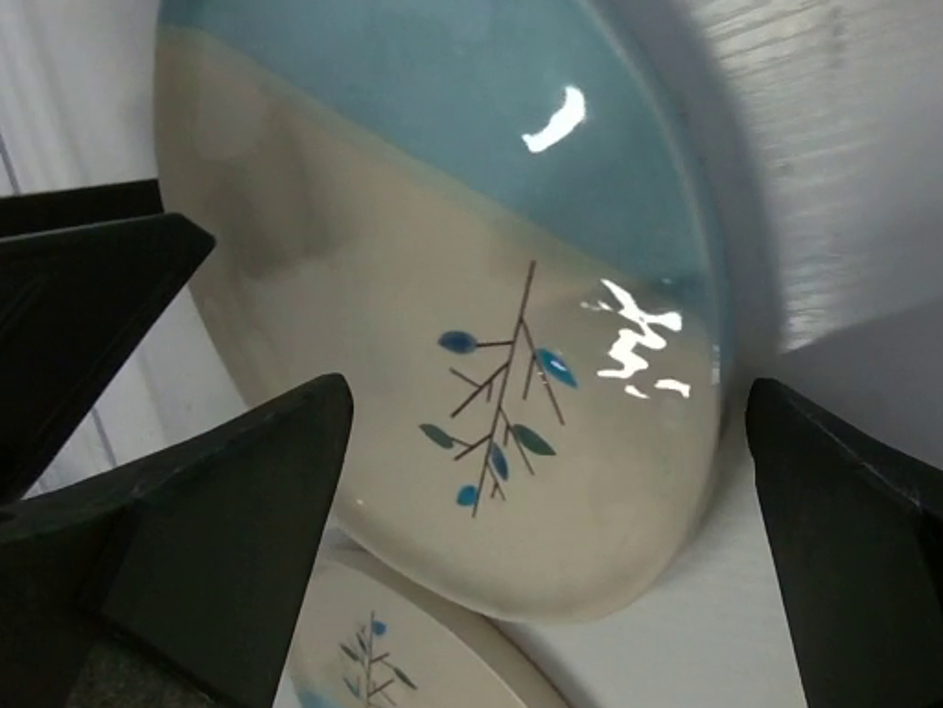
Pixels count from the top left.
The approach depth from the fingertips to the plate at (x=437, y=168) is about 0.060 m.
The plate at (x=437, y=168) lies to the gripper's left.
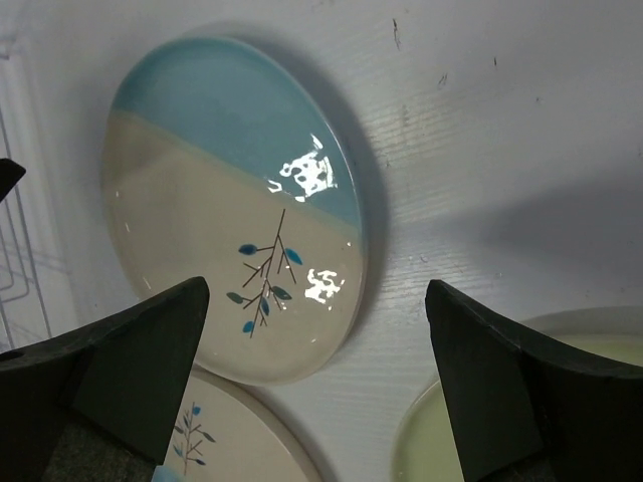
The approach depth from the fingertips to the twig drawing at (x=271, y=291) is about 0.046 m.
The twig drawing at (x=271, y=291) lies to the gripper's left.
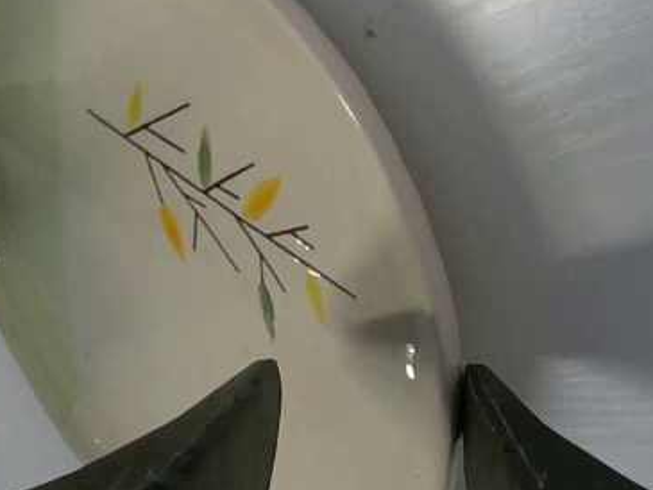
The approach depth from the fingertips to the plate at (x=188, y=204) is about 0.055 m.
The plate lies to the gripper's left.
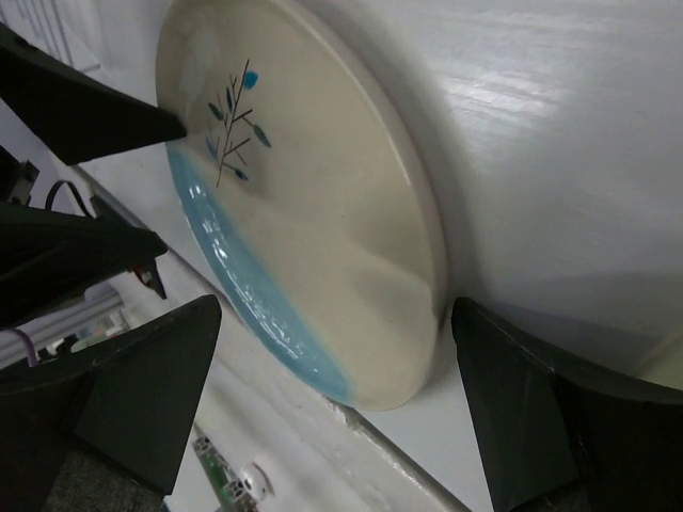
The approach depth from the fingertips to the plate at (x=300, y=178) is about 0.061 m.
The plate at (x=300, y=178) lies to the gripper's left.
